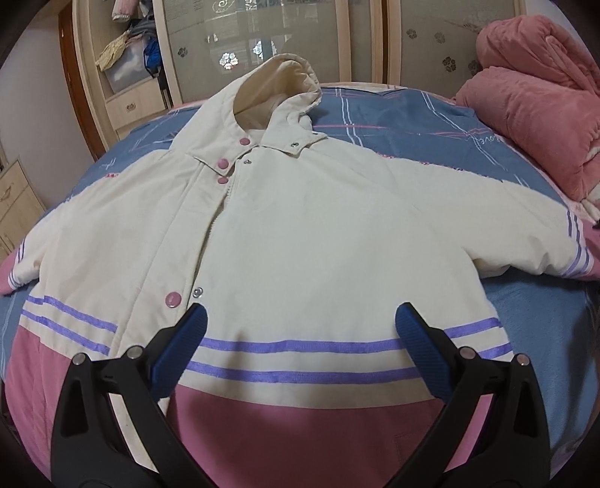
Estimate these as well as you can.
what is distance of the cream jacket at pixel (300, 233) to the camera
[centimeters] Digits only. 20.3
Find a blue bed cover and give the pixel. (412, 124)
